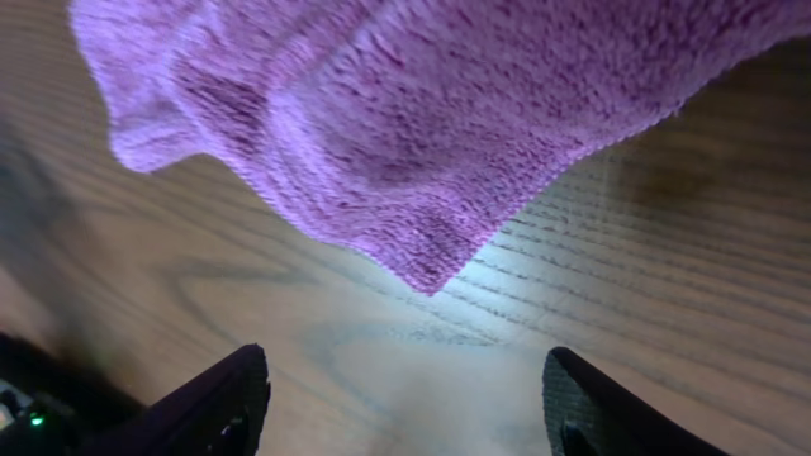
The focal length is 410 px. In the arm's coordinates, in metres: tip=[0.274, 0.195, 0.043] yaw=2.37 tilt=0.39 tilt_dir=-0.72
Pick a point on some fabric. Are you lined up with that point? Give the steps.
Fabric: at (428, 241)
Going straight down, the gripper lands at: (460, 268)
Error right in the picture ≈ -0.011 m
Error up in the picture ≈ 0.009 m
Picture right, in the arm's axes = (cos(yaw), sin(yaw)) = (cos(2.37), sin(2.37)) = (-0.717, 0.697)
Picture up, in the arm's axes = (-sin(yaw), cos(yaw)) = (-0.697, -0.717)
Move = error right × picture right + error up × picture up = -0.011 × (-0.717, 0.697) + 0.009 × (-0.697, -0.717) = (0.002, -0.014) m
Goal = tip + move = (0.274, 0.195) + (0.002, -0.014) = (0.276, 0.181) m
Distance to move = √(0.002² + (-0.014)²) = 0.014 m
Lined up (within 0.02 m)? 0.014 < 0.02, so yes
